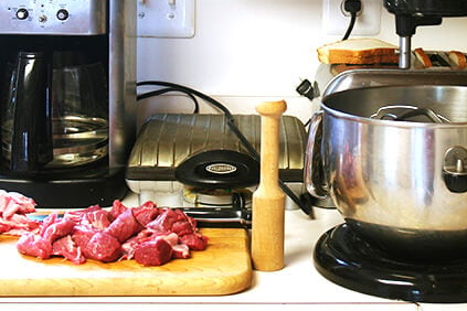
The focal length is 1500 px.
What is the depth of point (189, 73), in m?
2.04
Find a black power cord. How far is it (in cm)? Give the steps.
Position in the image: (231, 127)
Opposite edges: (147, 81), (312, 213)
Apparent size = √((312 − 147)² + (213 − 81)²) = 211 px
Physical size ≈ 25.3 cm
Distance = focal length × physical size ÷ apparent size = 1500 × 25.3 ÷ 211 = 179.9 cm
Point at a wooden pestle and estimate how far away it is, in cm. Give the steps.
Position in the image: (268, 195)
Opposite edges: (266, 270), (271, 103)
Apparent size = √((271 − 266)² + (270 − 103)²) = 167 px
Physical size ≈ 17.8 cm
Distance = focal length × physical size ÷ apparent size = 1500 × 17.8 ÷ 167 = 159.9 cm
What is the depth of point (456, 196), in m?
1.51
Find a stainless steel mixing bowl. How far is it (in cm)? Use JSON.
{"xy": [415, 162], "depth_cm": 149.7}
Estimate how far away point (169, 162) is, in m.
1.79
